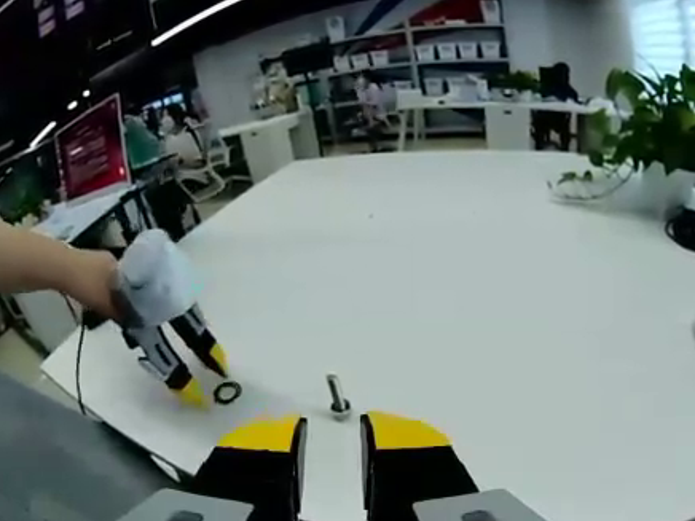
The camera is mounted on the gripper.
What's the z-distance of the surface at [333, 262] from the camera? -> 0.587 meters
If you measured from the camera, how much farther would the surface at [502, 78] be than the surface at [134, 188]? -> 2.150 meters
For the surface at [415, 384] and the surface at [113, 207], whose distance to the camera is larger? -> The surface at [113, 207]
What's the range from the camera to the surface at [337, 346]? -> 0.406 meters
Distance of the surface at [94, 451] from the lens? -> 0.263 meters
